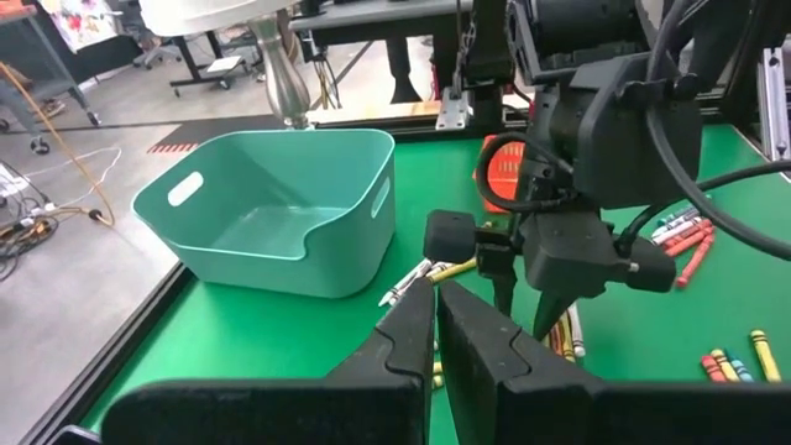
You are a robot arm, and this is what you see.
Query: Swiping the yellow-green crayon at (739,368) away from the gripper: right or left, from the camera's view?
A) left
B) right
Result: B)
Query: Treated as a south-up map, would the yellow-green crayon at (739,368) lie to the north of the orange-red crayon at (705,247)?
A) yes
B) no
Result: A)
